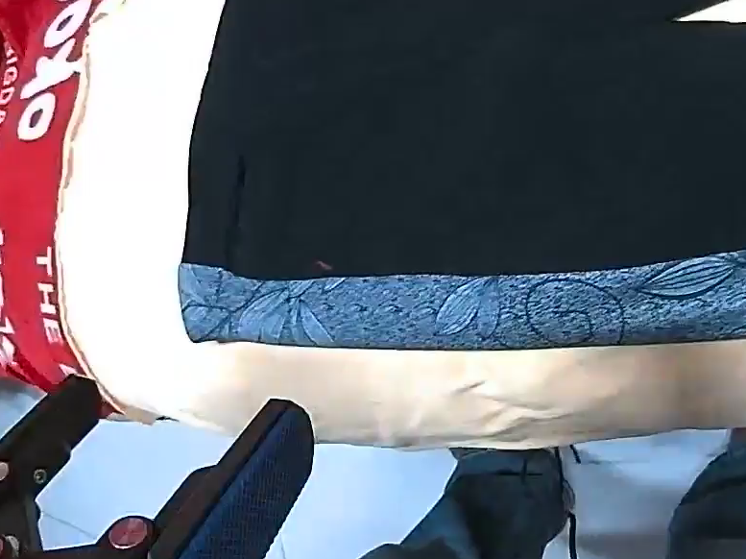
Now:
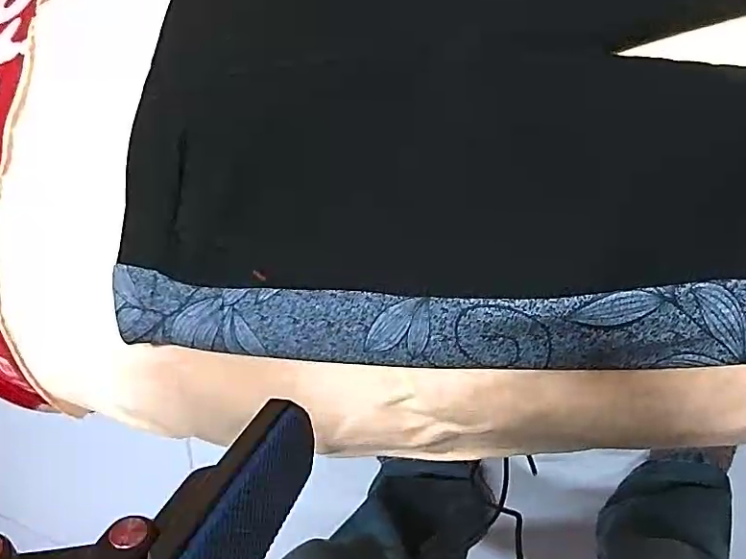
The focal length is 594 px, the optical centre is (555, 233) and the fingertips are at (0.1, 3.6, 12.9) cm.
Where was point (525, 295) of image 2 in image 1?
[594, 267]
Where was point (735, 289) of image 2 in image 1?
out of view
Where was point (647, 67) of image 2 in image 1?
[702, 36]
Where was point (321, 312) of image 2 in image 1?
[388, 298]
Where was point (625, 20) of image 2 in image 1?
out of view
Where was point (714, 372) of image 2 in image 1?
out of view
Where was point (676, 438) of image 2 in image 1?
out of view
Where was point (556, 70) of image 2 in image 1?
[611, 45]
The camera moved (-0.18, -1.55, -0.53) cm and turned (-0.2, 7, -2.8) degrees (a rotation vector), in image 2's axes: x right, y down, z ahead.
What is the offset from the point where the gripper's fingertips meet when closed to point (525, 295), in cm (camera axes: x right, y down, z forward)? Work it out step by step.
In image 1: (594, 267)
Lens distortion: small
Corrected for the turn = (594, 267) rotated by (0.2, -7, 2.8) degrees = (520, 265)
Parallax in y = 265 - 295 = -30 px
Pixels from centre = 265 - 233 = 32 px
Depth = (focal length · move down - pixels from centre · move ahead) / parallax = (594 · (-1.55) - 32 · (-0.53)) / (-30) = (-920.7 - (-16.96)) / (-30) = -903.74 / (-30) = 30.1 cm
Right of the camera = (x - centre x) · depth / focal length = (525 - 555) · 30.1 / 594 = -1.5 cm
Down from the camera = (y - centre y) · depth / focal length = (295 - 233) · 30.1 / 594 = 3.1 cm
From the fingertips = (right, down, depth) - fingertips = (-1.5, 3.1, 30.1) - (0.1, 3.6, 12.9) = (-1.6, -0.5, 17.2) cm
Between the fingers? no
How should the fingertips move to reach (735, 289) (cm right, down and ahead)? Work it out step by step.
In image 1: out of view, so can't triangulate
Depth ≈ 29.7 cm
Right of the camera ≈ 9.4 cm
Down from the camera ≈ 2.9 cm
From the fingertips = (right, down, depth) - fingertips = (9.4, 2.9, 29.7) - (0.1, 3.6, 12.9) = (9.3, -0.7, 16.8) cm
Between the fingers? no
